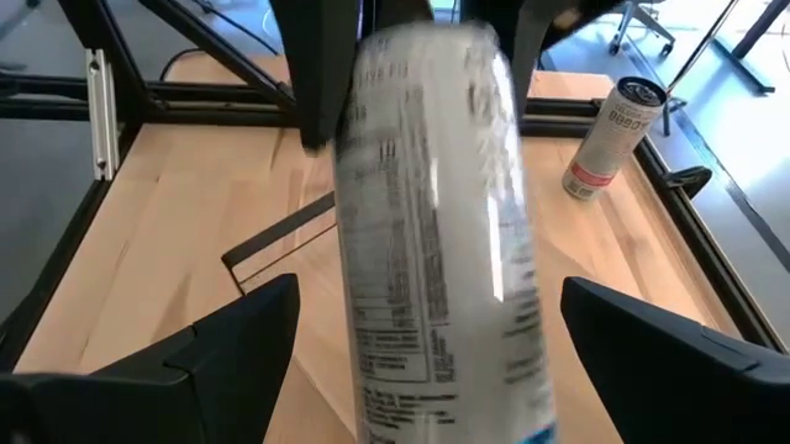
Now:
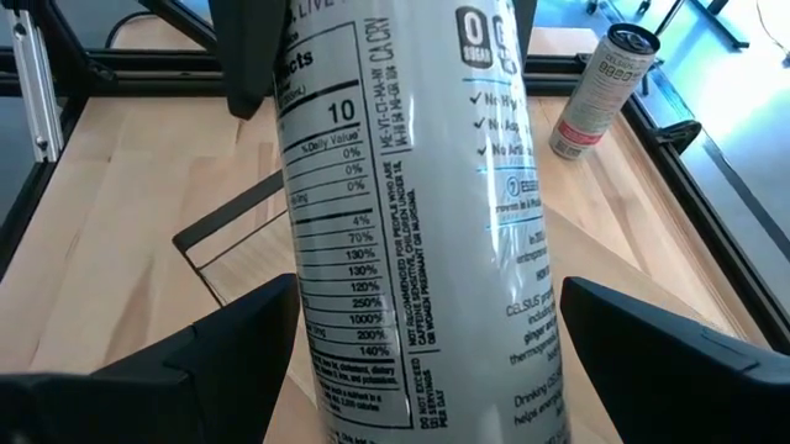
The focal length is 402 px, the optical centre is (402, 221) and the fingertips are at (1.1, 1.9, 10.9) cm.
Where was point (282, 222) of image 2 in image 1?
[313, 248]
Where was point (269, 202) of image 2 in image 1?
[299, 232]
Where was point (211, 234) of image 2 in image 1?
[253, 255]
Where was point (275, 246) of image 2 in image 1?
[306, 266]
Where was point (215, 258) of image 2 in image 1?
[254, 274]
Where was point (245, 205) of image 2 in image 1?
[283, 230]
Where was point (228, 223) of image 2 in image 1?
[268, 246]
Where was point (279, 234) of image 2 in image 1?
[309, 258]
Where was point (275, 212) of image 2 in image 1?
[303, 240]
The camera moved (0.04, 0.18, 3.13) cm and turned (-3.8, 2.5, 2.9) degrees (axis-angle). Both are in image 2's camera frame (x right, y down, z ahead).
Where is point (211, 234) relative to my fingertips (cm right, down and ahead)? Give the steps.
Same point in image 1: (253, 255)
Lens distortion: small
Corrected for the turn = (253, 255) rotated by (3.8, -2.5, -2.9) degrees = (235, 237)
Disparity in x = 235 - 211 = 24 px
Pixels from centre = 235 - 402 = -167 px
Depth = (focal length × move right - pixels from centre × move ahead) / disparity = (402 × 0.04 - (-167) × 3.13) / 24 = (16.08 - (-522.71)) / 24 = 538.79 / 24 = 22.4 cm
Right of the camera = (x - centre x) × depth / focal length = (211 - 402) × 22.4 / 402 = -10.6 cm
Down from the camera = (y - centre y) × depth / focal length = (234 - 221) × 22.4 / 402 = 0.7 cm
Offset = (right, down, depth) - fingertips = (-10.6, 0.7, 22.4) - (1.1, 1.9, 10.9) = (-11.7, -1.2, 11.5) cm
Between the fingers? no
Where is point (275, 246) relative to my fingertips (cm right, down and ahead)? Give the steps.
Same point in image 1: (306, 266)
Lens distortion: small
Corrected for the turn = (306, 266) rotated by (3.8, -2.5, -2.9) degrees = (290, 245)
Disparity in x = 290 - 275 = 15 px
Pixels from centre = 290 - 402 = -112 px
Depth = (focal length × move right - pixels from centre × move ahead) / disparity = (402 × 0.04 - (-112) × 3.13) / 15 = (16.08 - (-350.56)) / 15 = 366.64 / 15 = 24.4 cm
Right of the camera = (x - centre x) × depth / focal length = (275 - 402) × 24.4 / 402 = -7.7 cm
Down from the camera = (y - centre y) × depth / focal length = (246 - 221) × 24.4 / 402 = 1.5 cm
Offset = (right, down, depth) - fingertips = (-7.7, 1.5, 24.4) - (1.1, 1.9, 10.9) = (-8.8, -0.4, 13.5) cm
Between the fingers? no
